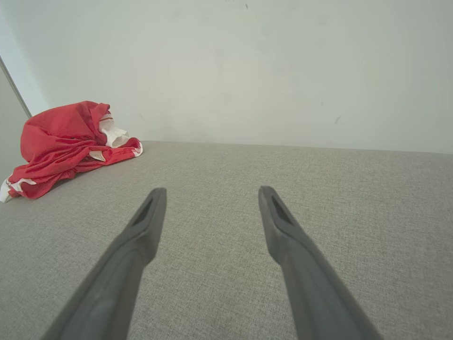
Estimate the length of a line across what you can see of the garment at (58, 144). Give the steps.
Actual size ≈ 14.4 cm
Edge pixels: (45, 111), (72, 177)
Size in pixels = √((72 - 45)² + (177 - 111)²) = 71 px
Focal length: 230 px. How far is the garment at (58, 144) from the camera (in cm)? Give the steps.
Depth = focal length × actual size / size in pixels = 230 × 14.4 / 71 = 46.6 cm
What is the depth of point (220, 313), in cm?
17.7
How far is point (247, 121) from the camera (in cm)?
60.4
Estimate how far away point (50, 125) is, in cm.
43.5
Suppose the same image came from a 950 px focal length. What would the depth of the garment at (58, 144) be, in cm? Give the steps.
Depth = focal length × actual size / size in pixels = 950 × 14.4 / 71 = 192.7 cm
